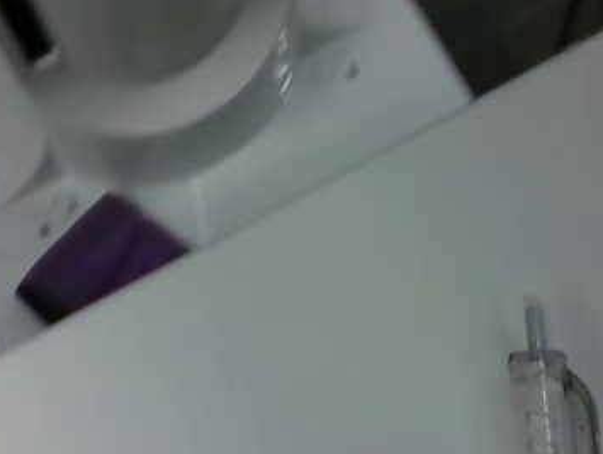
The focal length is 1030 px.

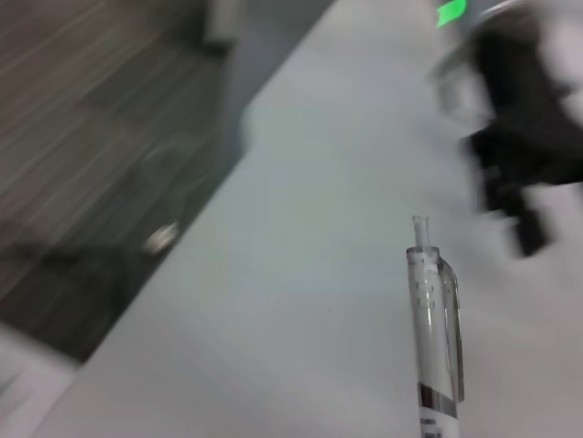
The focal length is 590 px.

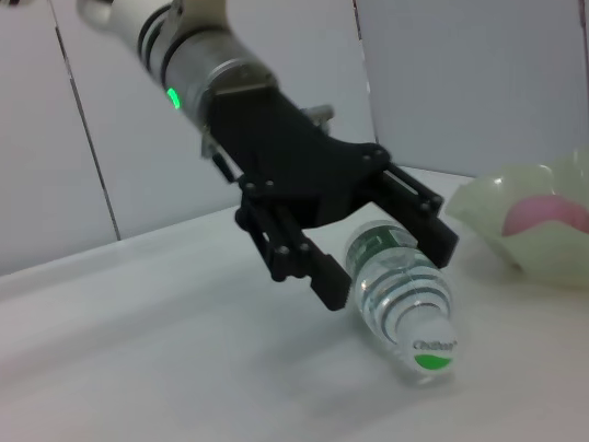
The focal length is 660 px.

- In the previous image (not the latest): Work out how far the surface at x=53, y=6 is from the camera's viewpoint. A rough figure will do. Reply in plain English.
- Estimated at 194 cm.
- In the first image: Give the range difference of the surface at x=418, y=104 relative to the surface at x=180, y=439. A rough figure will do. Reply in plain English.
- About 58 cm further away.
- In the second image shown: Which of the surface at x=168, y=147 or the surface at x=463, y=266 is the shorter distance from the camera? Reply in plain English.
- That's the surface at x=463, y=266.
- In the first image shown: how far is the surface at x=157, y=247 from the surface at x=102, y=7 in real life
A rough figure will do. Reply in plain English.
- I get 21 cm.
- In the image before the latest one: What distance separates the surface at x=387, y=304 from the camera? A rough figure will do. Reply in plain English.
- Estimated at 40 cm.
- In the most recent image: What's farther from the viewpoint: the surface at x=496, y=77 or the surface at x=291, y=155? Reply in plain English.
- Probably the surface at x=496, y=77.
